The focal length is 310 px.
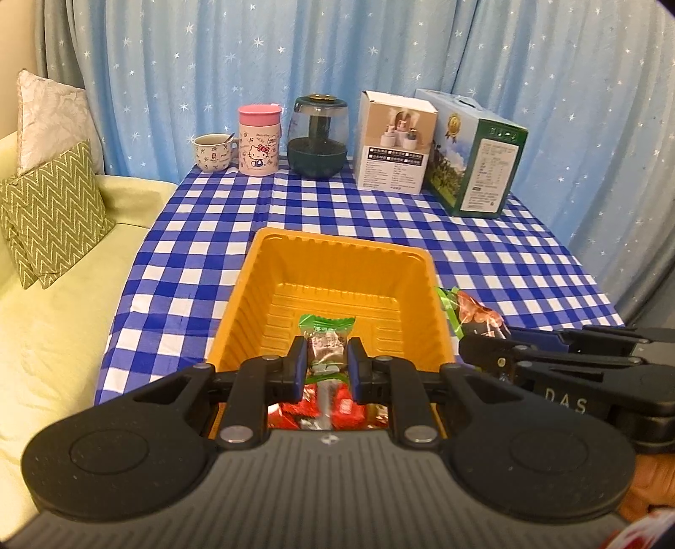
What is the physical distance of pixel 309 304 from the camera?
1.257 feet

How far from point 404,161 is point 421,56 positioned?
11.88 inches

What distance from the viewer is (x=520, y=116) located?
0.72 meters

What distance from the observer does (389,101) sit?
529 millimetres

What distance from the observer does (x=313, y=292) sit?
398mm

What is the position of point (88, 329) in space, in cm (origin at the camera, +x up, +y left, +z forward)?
(-16.7, 64.1, 65.1)

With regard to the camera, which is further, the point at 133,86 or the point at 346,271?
the point at 133,86

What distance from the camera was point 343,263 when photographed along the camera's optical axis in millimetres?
386

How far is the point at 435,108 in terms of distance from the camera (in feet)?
1.76

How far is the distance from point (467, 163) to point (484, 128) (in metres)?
0.07

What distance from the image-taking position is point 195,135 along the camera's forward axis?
35.86 inches

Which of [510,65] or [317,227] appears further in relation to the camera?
[510,65]

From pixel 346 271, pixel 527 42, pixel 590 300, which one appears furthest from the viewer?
pixel 527 42

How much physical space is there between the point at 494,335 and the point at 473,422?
0.424 feet

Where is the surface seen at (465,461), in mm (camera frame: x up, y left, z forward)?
(-37, -26, 48)

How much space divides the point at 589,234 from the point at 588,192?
0.555 feet

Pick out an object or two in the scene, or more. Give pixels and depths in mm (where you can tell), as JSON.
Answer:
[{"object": "small green-wrapped candy", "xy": [326, 334], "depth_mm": 157}, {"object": "dark glass jar", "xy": [319, 137]}, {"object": "orange tray", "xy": [342, 258], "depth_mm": 383}, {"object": "green box", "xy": [475, 158], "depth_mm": 501}, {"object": "small cup", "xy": [212, 152], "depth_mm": 589}, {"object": "white box", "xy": [397, 144], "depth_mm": 563}]

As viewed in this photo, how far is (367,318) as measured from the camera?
0.38 m
